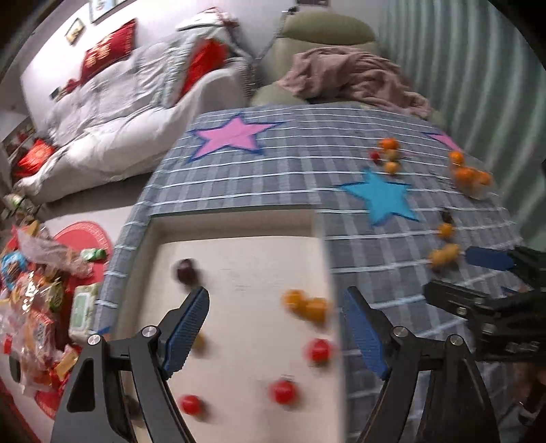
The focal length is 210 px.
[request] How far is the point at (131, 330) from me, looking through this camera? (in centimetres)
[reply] 16.6 cm.
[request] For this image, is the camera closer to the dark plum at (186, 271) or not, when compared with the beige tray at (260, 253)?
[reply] Yes.
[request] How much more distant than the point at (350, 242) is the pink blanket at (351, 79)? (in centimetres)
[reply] 47.8 cm.
